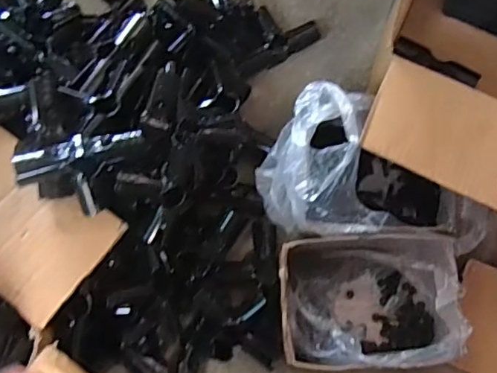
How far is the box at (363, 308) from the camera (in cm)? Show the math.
Opposite edges: (282, 324), (469, 325)
True span: about 23.1 cm
Span in the image = sqrt((469 - 282)^2 + (325 - 324)^2) = 187 px
Focal length: about 550 px
Depth = focal length * true span / span in the image = 550 * 23.1 / 187 = 67.9 cm
